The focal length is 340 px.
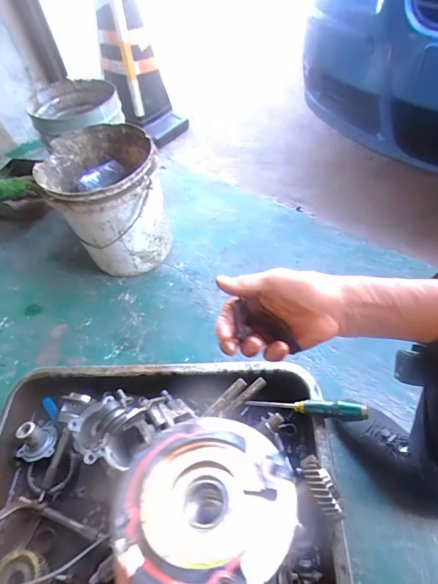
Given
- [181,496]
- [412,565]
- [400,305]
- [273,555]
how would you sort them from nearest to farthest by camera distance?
[273,555], [181,496], [400,305], [412,565]

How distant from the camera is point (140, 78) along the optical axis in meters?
1.36

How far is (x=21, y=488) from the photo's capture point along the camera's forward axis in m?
0.67

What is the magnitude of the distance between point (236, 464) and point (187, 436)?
42 millimetres

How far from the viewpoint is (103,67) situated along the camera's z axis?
1414 millimetres

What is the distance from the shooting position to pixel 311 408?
0.62 m

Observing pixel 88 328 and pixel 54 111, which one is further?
pixel 54 111

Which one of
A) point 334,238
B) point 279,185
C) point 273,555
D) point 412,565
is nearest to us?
point 273,555

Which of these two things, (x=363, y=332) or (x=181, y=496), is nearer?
(x=181, y=496)

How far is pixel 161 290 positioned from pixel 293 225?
0.45 metres

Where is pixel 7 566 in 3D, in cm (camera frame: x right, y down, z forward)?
(-34.6, 44.8, 56.3)

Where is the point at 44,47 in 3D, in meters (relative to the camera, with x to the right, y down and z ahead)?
(-0.617, -0.867, 1.221)

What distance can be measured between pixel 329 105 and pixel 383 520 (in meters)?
1.23

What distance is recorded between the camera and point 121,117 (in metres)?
1.00

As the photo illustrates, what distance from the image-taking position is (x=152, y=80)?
53.72 inches

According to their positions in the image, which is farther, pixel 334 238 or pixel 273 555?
pixel 334 238

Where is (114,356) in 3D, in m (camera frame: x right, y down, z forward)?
(-0.254, 0.156, 0.840)

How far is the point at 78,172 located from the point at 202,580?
0.99m

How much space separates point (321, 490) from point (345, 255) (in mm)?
657

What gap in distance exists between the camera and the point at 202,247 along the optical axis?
41.43 inches

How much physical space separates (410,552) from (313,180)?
1.09m

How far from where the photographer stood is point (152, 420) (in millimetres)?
525

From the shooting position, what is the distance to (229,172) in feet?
4.64
